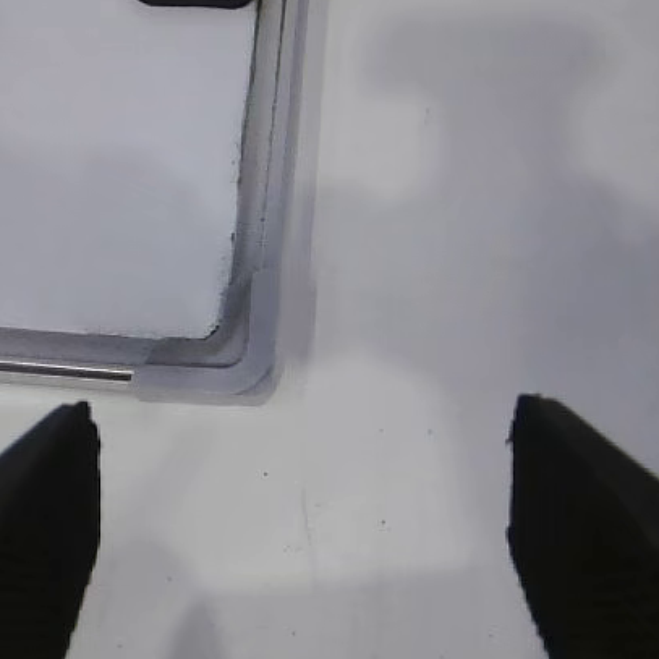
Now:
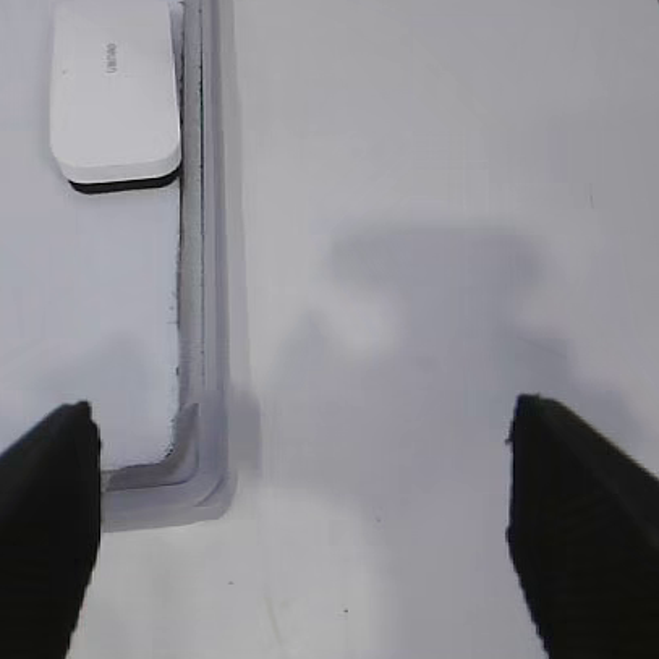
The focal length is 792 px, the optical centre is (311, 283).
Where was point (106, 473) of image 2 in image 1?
[145, 344]
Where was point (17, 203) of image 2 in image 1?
[69, 6]
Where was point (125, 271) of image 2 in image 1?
[185, 108]
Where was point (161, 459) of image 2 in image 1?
[205, 334]
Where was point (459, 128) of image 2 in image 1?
out of view
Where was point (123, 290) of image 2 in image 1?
[181, 132]
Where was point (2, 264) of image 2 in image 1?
[49, 81]
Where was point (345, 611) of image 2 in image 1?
[382, 523]
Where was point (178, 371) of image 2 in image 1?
[234, 238]
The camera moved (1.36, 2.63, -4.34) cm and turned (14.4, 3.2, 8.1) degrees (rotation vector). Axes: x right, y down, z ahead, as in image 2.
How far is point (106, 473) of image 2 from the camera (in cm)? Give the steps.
Match in image 1: (145, 344)
Lens distortion: small
Without the rotation = (145, 344) rotated by (-14.4, -3.2, -8.1) degrees = (113, 583)
Parallax in y = 583 − 473 = 110 px
Pixels from centre = 583 − 283 = 300 px
Depth = (focal length × move down − pixels from centre × move ahead) ÷ parallax = (792 × 2.63 − 300 × (-4.34)) ÷ 110 = (2082.96 − (-1302)) ÷ 110 = 3384.96 ÷ 110 = 30.8 cm
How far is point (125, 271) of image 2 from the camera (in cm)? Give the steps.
Match in image 1: (185, 108)
Lens distortion: small
Without the rotation = (185, 108) rotated by (-14.4, -3.2, -8.1) degrees = (133, 331)
Parallax in y = 331 − 271 = 60 px
Pixels from centre = 331 − 283 = 48 px
Depth = (focal length × move down − pixels from centre × move ahead) ÷ parallax = (792 × 2.63 − 48 × (-4.34)) ÷ 60 = (2082.96 − (-208.32)) ÷ 60 = 2291.28 ÷ 60 = 38.2 cm
